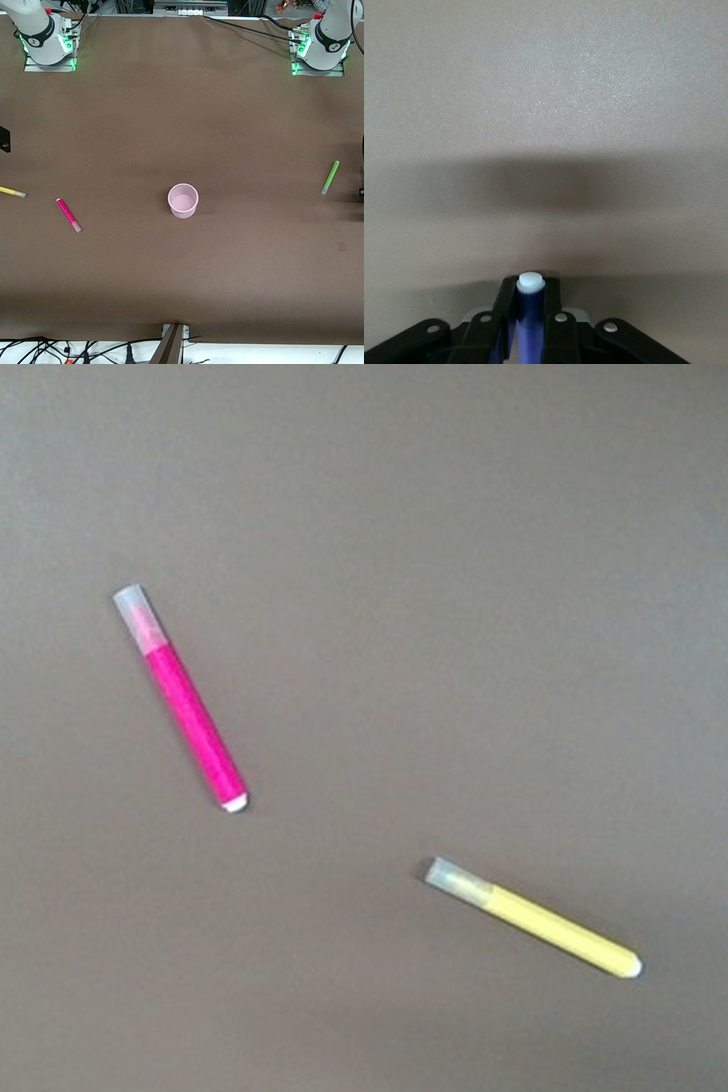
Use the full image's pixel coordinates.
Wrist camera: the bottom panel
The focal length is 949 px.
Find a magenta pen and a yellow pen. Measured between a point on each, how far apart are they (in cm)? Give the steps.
Magenta pen: at (184, 706), depth ≈ 51.2 cm
Yellow pen: at (546, 921), depth ≈ 52.8 cm
Difference in the image plane ≈ 23.3 cm
Depth difference = 52.8 - 51.2 = 1.6 cm
Straight-line distance = √(difference in the image plane² + depth difference²) = √(23.3² + 1.6²) = 23.4 cm
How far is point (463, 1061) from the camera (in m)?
0.556
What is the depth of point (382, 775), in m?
0.525
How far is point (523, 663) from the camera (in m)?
0.511
